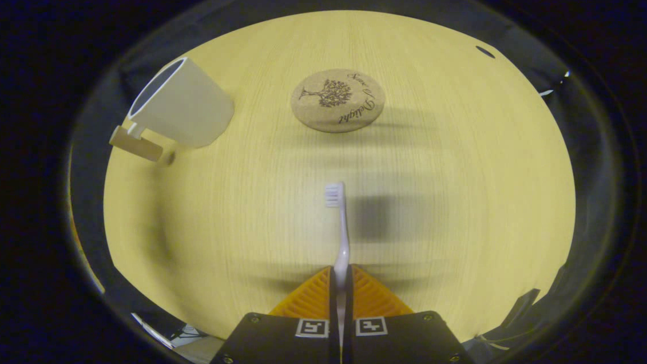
In this image, is the surface at (356, 117) over 0.3 meters away from the camera? (yes/no) -> No
Tell me the distance between the toothbrush seen at (344, 254) and the surface at (407, 67). -> Approx. 0.258 meters
For the toothbrush seen at (344, 254) and the coaster seen at (338, 100), which is farther from the camera? -> The coaster
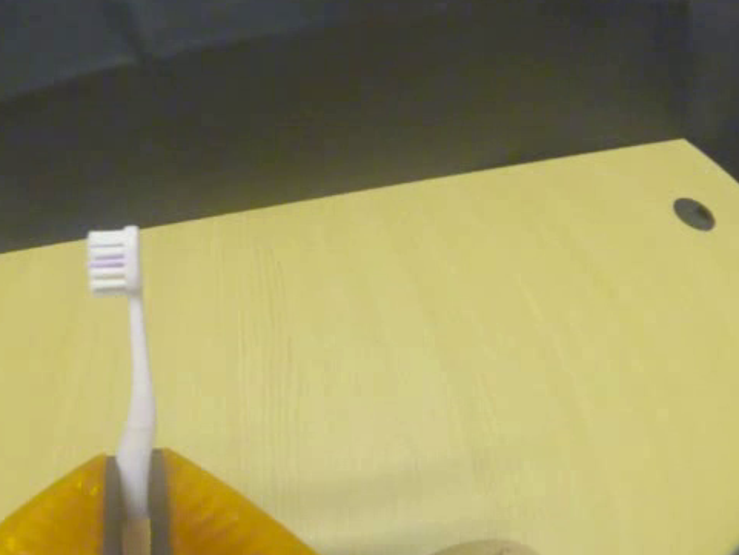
In this image, is the surface at (139, 109) over 0.2 meters away from the camera? (yes/no) -> Yes
Tell me the distance between the surface at (477, 0) and the surface at (552, 271). -> Approx. 0.290 meters
For the surface at (277, 208) and the surface at (477, 0), which is farther from the camera? -> The surface at (277, 208)
